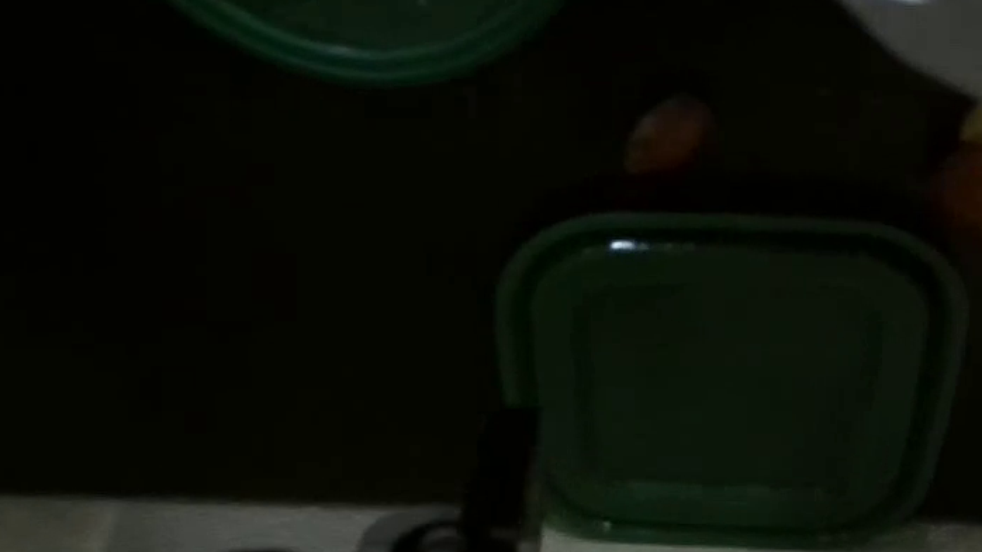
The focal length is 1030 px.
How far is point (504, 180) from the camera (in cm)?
18.9
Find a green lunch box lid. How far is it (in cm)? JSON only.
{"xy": [733, 344], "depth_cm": 20.7}
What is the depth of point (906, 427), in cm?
21.7
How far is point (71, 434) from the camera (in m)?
0.245
